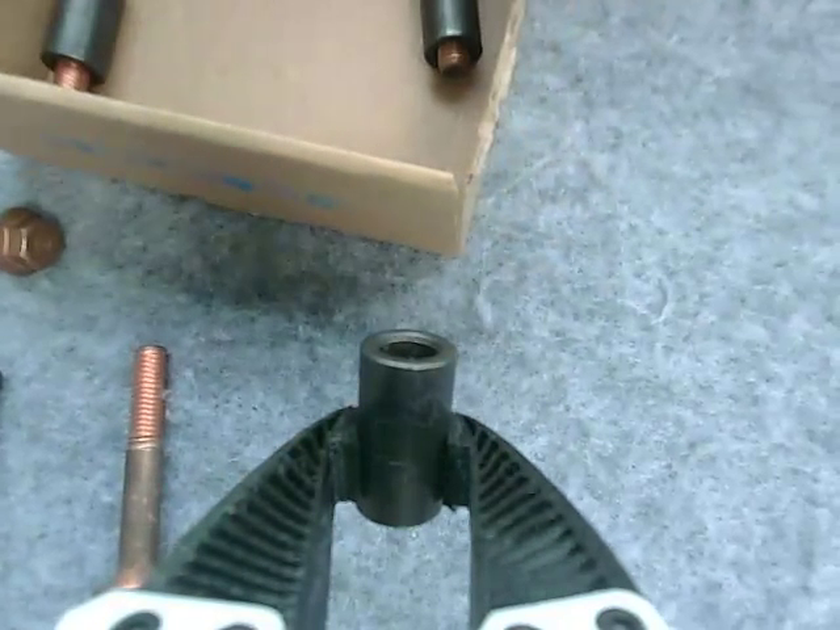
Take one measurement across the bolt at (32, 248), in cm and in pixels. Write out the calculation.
Physical span: about 1.9 cm
Edge pixels: (32, 210), (32, 272)
Apparent span = 272 - 210 = 62 px
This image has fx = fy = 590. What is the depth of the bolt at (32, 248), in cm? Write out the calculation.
Depth = focal length * physical span / apparent span = 590 * 1.9 / 62 = 18.1 cm
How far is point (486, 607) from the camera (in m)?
0.077
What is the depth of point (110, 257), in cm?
18.8
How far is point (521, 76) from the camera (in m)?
0.192
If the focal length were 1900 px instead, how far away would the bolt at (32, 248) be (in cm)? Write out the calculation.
Depth = focal length * physical span / apparent span = 1900 * 1.9 / 62 = 58.2 cm
